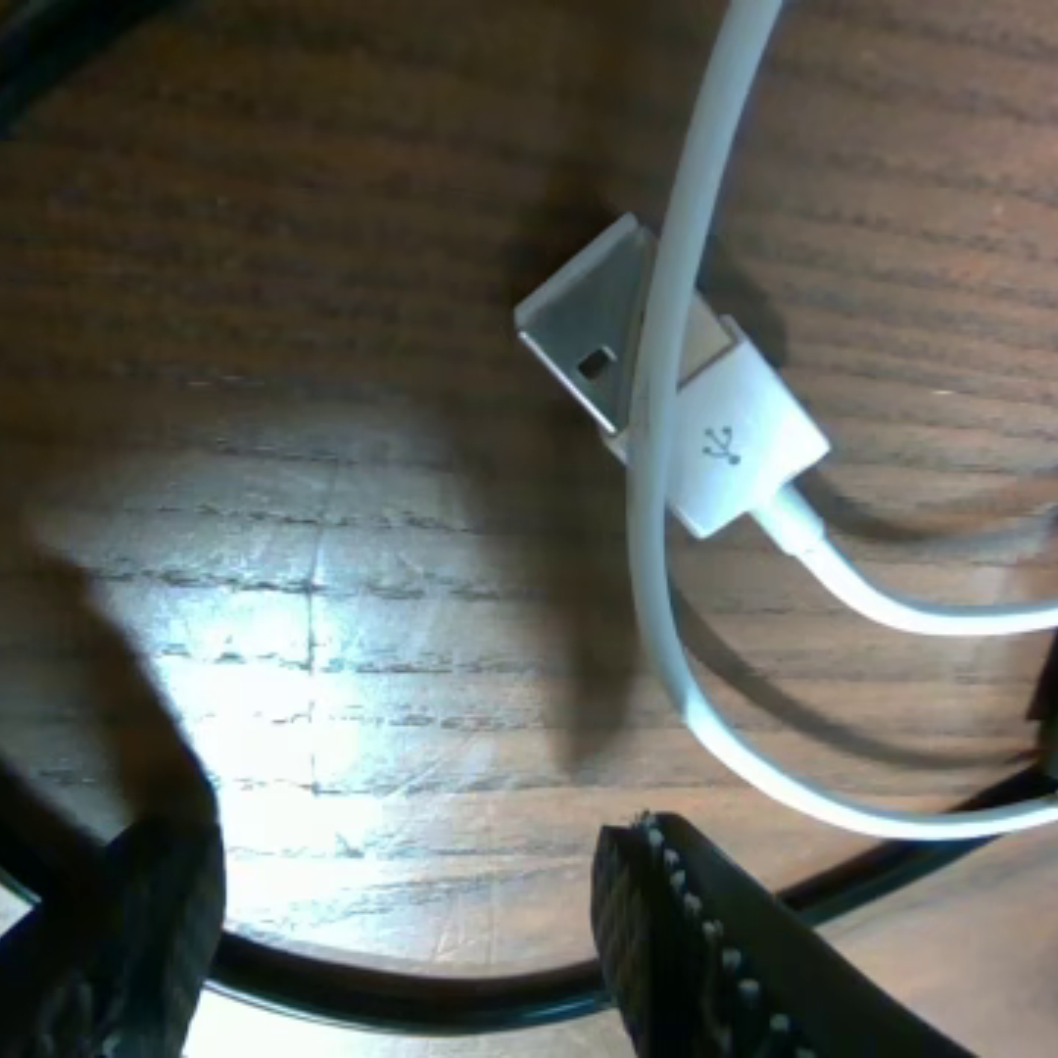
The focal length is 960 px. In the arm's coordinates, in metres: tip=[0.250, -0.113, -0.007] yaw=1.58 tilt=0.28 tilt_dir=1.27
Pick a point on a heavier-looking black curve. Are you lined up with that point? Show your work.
Heavier-looking black curve: pixel (427, 1003)
Spot straight below the gripper: (385, 817)
Error right in the picture ~ 0.005 m
Error up in the picture ~ -0.035 m
Picture right, in the arm's axes = (cos(yaw), sin(yaw)) = (cos(1.58), sin(1.58)) = (-0.009, 1.000)
Picture up, in the arm's axes = (-sin(yaw), cos(yaw)) = (-1.000, -0.009)
Move = error right * picture right + error up * picture up = 0.005 * (-0.009, 1.000) + (-0.035) * (-1.000, -0.009) = (0.035, 0.005) m
New position = tip + move = (0.250, -0.113) + (0.035, 0.005) = (0.285, -0.108) m
Distance to move = sqrt(0.035**2 + 0.005**2) = 0.035 m
Lined up (within 0.02 m)? 0.035 >= 0.02, so no
